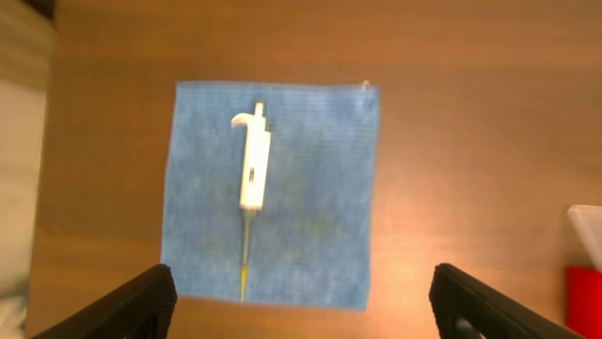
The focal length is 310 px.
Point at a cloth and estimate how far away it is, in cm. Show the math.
Pixel: (310, 232)
Opposite edges: (263, 303), (275, 84)
Size in the image = √((275 − 263)² + (303 − 84)²) = 219 px
Real size ≈ 30.4 cm
Distance = focal length × real size / size in the image = 310 × 30.4 / 219 = 43.0 cm
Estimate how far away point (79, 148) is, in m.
0.442
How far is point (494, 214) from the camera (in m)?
0.408
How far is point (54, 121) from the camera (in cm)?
44.7
